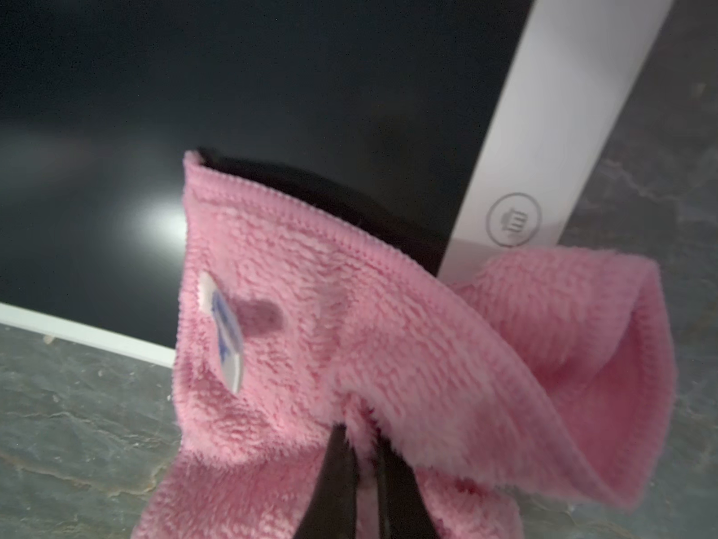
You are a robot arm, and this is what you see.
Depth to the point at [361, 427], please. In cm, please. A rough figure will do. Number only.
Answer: 8
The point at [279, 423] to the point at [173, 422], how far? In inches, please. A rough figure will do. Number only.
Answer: 2
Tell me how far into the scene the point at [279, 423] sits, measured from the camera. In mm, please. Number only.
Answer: 97
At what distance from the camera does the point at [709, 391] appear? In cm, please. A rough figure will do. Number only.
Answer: 10
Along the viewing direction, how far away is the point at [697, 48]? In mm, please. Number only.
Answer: 67
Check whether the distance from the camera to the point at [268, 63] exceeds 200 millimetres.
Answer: no
